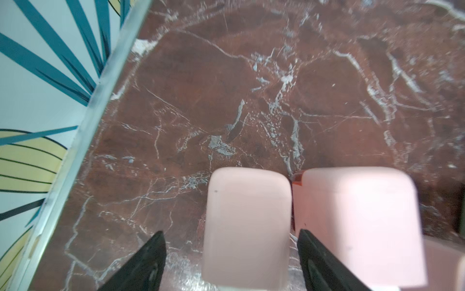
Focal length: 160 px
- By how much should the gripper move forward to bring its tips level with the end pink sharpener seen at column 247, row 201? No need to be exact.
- 1 centimeter
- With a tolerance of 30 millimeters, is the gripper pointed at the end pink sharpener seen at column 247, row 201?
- yes
